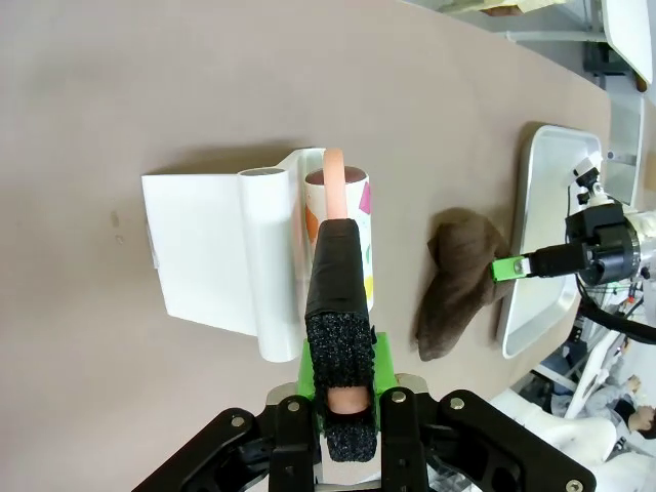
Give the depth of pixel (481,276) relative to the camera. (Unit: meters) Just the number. 0.383
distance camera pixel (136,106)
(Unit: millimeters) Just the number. 199
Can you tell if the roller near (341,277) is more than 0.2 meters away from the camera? No
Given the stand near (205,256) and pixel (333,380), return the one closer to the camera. pixel (333,380)
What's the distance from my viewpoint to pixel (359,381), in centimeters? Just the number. 11.5
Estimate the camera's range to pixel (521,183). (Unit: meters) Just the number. 0.451
